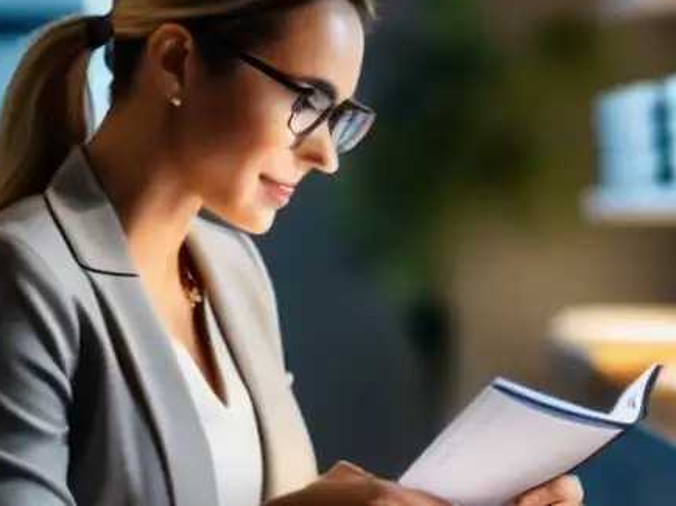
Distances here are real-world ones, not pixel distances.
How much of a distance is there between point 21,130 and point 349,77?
319 mm

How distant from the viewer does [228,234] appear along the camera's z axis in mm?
2151

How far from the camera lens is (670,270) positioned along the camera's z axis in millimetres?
5286

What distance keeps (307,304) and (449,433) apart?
393 cm

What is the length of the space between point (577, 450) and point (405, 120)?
3726 millimetres

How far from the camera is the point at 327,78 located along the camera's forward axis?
6.16 ft

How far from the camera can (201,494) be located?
1.71m

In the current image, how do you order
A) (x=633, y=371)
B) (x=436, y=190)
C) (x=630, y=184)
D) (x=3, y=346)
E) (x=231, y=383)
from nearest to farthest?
(x=3, y=346)
(x=231, y=383)
(x=633, y=371)
(x=630, y=184)
(x=436, y=190)

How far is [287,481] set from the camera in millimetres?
1929

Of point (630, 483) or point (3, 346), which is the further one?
point (630, 483)

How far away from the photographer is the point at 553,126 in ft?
17.5

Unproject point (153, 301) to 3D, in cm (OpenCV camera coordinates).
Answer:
(-17, 5, 182)

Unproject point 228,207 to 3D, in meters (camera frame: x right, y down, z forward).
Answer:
(-0.11, -0.04, 1.88)

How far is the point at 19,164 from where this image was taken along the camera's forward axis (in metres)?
1.86

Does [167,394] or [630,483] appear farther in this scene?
[630,483]

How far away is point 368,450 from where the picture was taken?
5.46 meters

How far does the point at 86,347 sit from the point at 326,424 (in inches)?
151

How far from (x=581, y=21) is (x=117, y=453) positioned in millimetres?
3851

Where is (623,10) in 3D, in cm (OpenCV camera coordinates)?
(64, -55, 437)

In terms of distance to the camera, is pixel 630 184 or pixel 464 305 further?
pixel 464 305

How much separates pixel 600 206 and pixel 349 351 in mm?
1263

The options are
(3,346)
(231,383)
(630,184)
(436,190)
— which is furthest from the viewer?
(436,190)

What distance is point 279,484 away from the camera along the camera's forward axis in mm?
1911
